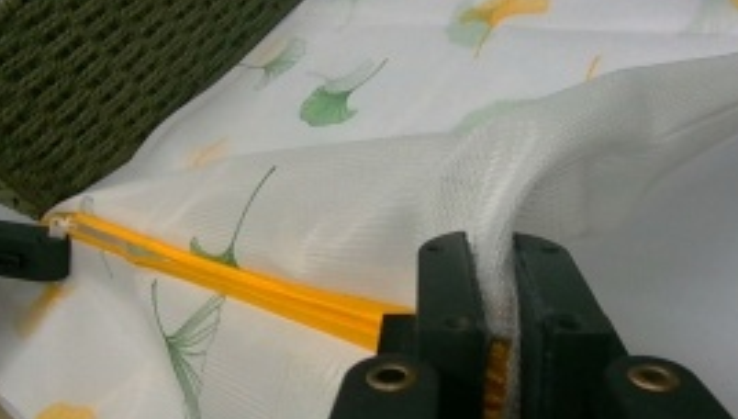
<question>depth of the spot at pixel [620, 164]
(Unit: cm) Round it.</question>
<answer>15</answer>
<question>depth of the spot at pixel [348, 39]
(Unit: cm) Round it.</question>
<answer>42</answer>
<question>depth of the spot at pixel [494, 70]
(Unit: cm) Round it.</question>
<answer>31</answer>
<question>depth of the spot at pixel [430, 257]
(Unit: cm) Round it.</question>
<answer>10</answer>
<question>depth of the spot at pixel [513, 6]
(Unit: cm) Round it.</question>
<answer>34</answer>
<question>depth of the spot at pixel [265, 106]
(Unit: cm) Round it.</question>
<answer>40</answer>
